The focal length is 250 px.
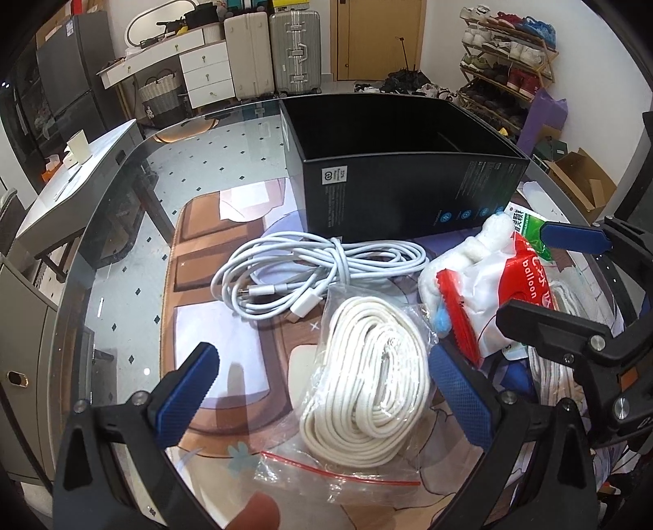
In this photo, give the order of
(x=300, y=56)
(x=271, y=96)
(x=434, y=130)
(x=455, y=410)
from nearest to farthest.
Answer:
(x=455, y=410), (x=434, y=130), (x=300, y=56), (x=271, y=96)

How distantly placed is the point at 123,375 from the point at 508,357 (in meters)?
0.824

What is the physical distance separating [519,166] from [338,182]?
146mm

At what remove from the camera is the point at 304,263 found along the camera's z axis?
167 millimetres

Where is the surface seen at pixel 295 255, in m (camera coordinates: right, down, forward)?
(-0.016, -0.009, 0.137)

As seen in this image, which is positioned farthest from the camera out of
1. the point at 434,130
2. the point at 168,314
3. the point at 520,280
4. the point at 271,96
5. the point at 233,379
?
the point at 271,96

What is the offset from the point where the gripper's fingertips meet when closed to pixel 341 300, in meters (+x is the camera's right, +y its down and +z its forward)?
(0.009, -0.019, 0.001)

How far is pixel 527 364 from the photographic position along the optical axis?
0.393ft

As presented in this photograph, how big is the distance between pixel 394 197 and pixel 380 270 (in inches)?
1.77

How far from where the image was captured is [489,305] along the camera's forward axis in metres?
0.105

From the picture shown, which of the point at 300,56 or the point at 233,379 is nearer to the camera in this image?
the point at 233,379

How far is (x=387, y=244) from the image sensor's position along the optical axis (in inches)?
6.30

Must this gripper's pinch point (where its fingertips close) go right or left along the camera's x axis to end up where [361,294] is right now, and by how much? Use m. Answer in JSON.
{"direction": "right", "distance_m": 0.020}

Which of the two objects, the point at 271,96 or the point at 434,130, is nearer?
the point at 434,130

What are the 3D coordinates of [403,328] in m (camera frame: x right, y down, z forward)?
(0.039, 0.029, 0.120)

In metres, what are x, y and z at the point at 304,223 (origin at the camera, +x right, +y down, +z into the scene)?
(-0.013, -0.031, 0.158)

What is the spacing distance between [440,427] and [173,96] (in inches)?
85.59

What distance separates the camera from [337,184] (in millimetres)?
125

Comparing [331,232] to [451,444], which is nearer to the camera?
[451,444]

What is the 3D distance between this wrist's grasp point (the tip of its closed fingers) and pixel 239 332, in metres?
0.051

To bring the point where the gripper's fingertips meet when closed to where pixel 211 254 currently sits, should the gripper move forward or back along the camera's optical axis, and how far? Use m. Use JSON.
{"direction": "forward", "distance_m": 0.041}

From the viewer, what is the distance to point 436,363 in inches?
4.01

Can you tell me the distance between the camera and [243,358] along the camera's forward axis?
13.0cm

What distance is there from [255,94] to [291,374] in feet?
6.437

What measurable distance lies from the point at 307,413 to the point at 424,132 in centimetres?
27.3

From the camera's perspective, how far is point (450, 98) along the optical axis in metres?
1.445

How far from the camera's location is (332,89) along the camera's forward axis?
1653 mm
